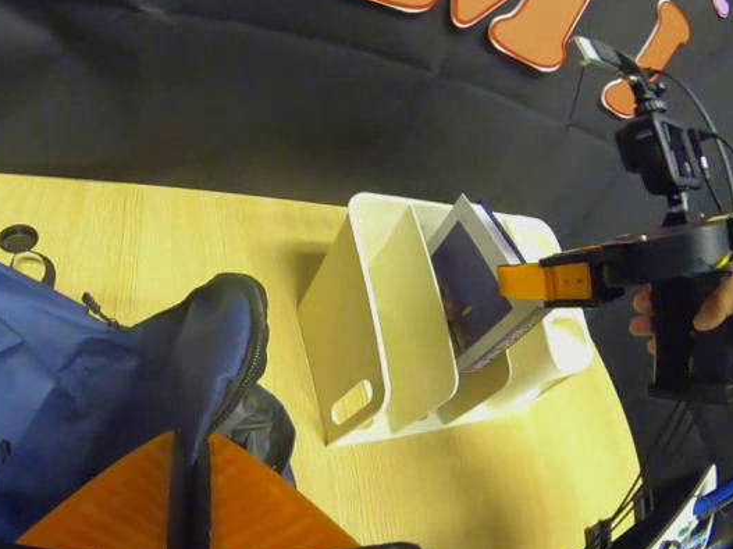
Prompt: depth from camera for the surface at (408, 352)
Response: approx. 20.2 in

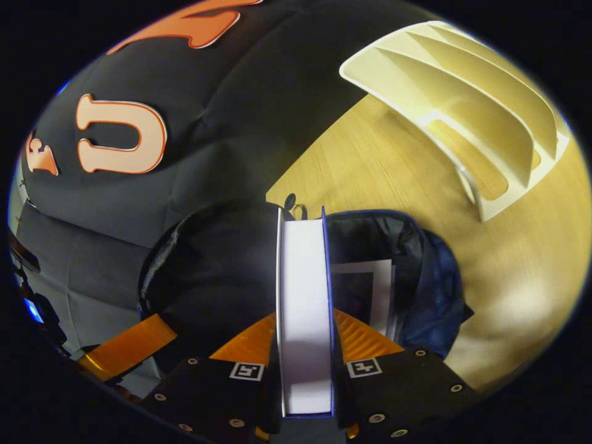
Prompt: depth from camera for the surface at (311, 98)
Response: approx. 15.7 in

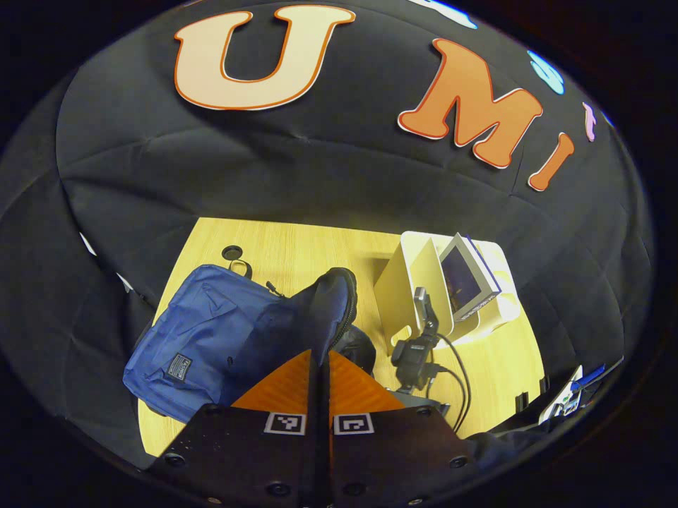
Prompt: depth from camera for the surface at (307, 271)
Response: approx. 22.5 in

